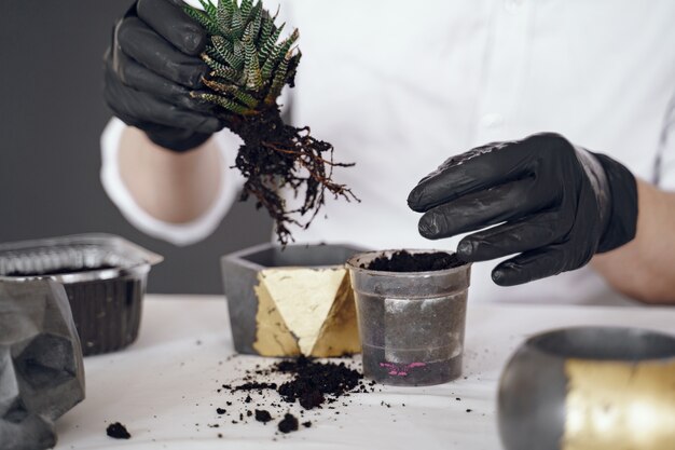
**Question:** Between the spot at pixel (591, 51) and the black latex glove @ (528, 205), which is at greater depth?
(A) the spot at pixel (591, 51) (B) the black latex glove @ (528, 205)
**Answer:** (A)

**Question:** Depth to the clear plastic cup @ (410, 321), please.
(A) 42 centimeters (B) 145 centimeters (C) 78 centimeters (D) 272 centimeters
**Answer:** (C)

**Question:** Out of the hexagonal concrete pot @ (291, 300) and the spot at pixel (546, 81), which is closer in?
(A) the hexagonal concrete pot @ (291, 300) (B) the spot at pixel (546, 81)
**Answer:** (A)

